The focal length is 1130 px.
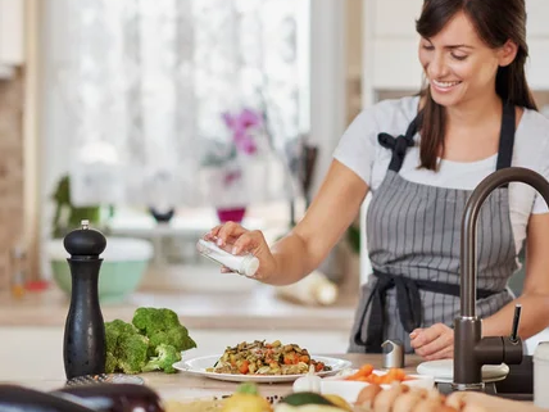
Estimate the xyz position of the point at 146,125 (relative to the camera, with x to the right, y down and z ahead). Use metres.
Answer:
(-0.46, -0.29, 4.02)

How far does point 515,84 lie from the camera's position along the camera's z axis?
2.53 metres

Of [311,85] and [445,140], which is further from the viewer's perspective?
[311,85]

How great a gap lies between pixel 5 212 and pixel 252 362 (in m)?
2.44

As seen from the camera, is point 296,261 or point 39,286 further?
point 39,286

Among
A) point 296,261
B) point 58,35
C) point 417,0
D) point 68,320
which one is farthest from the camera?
point 58,35

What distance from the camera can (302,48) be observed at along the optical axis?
4.13m

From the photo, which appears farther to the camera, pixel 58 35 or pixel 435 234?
pixel 58 35

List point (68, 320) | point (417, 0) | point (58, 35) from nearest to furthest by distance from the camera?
point (68, 320) < point (417, 0) < point (58, 35)

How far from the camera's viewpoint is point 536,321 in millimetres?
2341

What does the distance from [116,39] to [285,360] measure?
91.5 inches

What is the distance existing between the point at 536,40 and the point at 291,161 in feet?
3.32

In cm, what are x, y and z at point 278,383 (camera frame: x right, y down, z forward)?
(1, 30, 194)

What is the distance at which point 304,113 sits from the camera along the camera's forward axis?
4155 millimetres

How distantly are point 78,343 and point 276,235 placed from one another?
2184mm

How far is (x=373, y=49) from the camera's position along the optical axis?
349 centimetres

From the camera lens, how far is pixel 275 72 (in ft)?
13.3

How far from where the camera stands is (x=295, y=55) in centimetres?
405

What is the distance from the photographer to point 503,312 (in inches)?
90.3

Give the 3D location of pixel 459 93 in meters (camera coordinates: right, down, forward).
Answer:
(0.38, -0.23, 2.36)

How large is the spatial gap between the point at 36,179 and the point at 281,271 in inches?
83.1

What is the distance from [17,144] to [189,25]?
30.8 inches

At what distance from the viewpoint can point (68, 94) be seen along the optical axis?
403 centimetres
